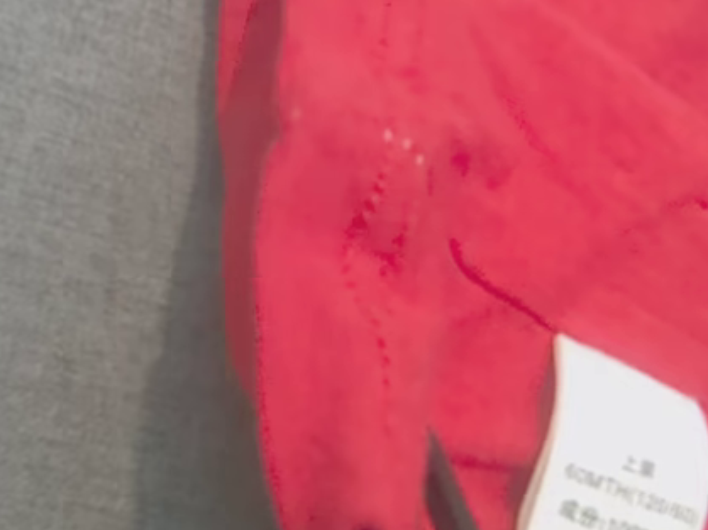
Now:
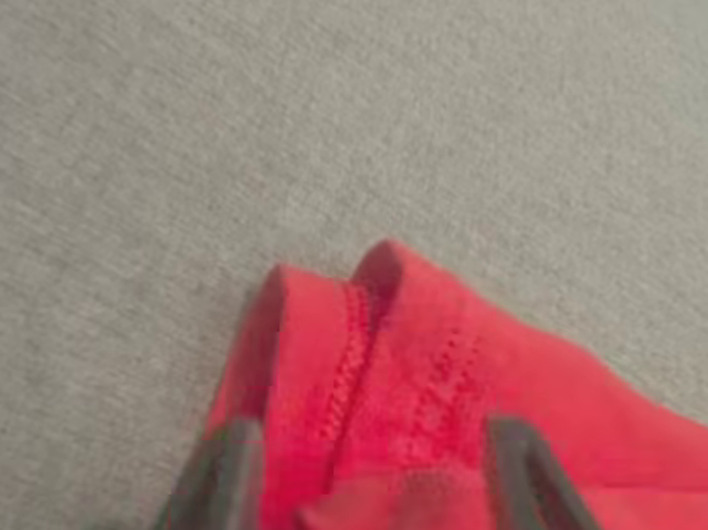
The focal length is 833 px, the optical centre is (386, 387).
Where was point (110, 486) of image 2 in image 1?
[3, 118]
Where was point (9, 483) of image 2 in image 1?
out of view
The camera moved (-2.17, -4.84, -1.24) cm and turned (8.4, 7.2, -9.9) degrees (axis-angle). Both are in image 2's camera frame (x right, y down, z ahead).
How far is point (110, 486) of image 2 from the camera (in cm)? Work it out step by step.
Same point in image 1: (3, 118)
Lens distortion: small
Without the rotation = (3, 118) rotated by (-8.4, -7.2, 9.9) degrees = (-68, 163)
Parallax in y = 163 − 486 = -323 px
Pixels from centre = 163 − 387 = -224 px
Depth = (focal length × move down − pixels from centre × move ahead) ÷ parallax = (833 × (-4.84) − (-224) × (-1.24)) ÷ (-323) = (-4031.72 − 277.76) ÷ (-323) = -4309.48 ÷ (-323) = 13.3 cm
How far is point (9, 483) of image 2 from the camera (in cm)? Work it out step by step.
Same point in image 1: out of view, so can't triangulate
Depth by eye ≈ 12.4 cm
